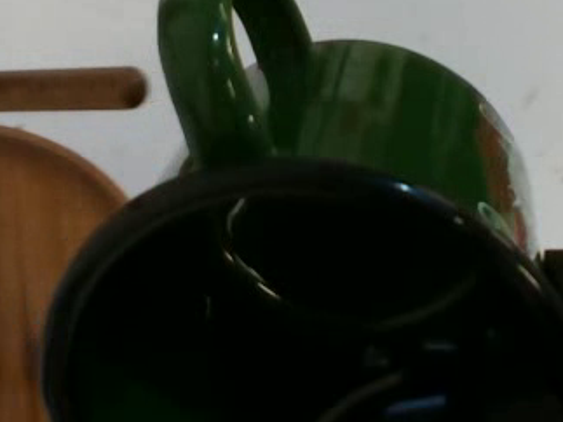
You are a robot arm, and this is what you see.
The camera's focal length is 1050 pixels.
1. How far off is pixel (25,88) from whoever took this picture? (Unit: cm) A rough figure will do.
Roughly 23 centimetres.
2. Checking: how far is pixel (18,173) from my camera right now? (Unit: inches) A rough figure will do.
Close to 16 inches.
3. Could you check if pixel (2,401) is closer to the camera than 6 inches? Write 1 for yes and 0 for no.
0
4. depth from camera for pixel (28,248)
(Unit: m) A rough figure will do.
Roughly 0.39 metres from the viewpoint.
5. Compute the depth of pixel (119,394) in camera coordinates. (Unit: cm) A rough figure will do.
That's 18 centimetres.
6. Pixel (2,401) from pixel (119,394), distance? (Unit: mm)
About 186 millimetres, straight-line.
